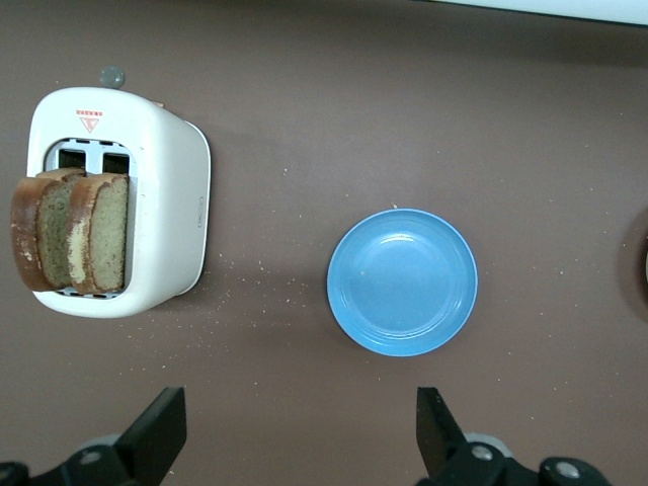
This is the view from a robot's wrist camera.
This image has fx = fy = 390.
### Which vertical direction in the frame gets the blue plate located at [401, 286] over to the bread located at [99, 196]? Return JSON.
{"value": "up"}

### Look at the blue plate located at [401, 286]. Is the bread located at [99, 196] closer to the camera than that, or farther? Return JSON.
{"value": "closer"}

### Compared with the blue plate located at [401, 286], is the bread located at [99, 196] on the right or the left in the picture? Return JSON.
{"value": "left"}

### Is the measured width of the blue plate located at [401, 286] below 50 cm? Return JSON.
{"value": true}

